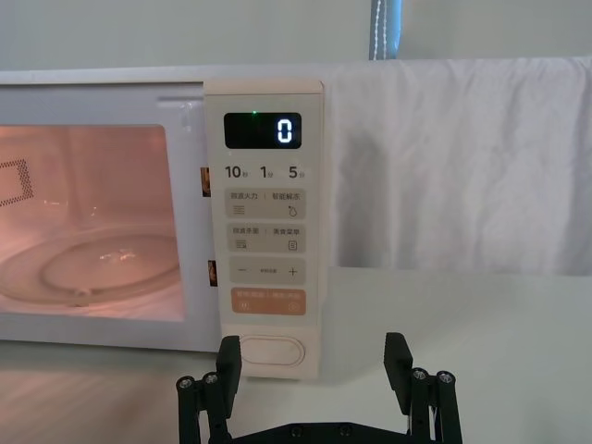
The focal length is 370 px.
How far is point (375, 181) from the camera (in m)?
0.605
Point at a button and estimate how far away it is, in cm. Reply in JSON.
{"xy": [270, 353], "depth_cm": 30.4}
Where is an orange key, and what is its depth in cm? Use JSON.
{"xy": [269, 300], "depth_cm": 28.7}
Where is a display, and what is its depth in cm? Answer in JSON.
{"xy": [264, 129], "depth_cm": 24.7}
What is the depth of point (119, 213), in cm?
59.7
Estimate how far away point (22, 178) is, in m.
0.504
